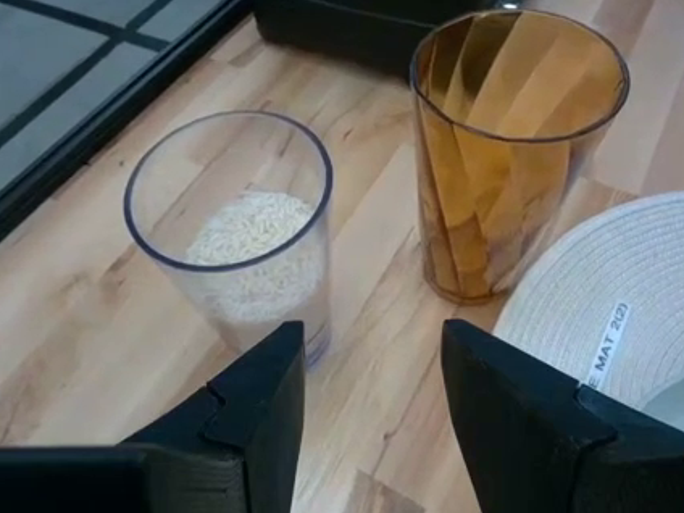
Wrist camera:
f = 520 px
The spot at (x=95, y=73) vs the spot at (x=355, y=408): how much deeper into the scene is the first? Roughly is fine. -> 1647 mm more distance.
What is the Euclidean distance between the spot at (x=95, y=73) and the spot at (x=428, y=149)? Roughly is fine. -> It's about 2082 mm.
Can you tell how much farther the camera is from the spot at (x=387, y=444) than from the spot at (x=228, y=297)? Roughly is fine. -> Looks like 82 mm.
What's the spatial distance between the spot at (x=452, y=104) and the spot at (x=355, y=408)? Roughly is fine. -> roughly 180 mm
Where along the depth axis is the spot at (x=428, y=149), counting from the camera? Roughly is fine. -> The spot at (x=428, y=149) sits about 241 mm away.
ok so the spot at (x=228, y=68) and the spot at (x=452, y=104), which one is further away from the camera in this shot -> Probably the spot at (x=228, y=68).
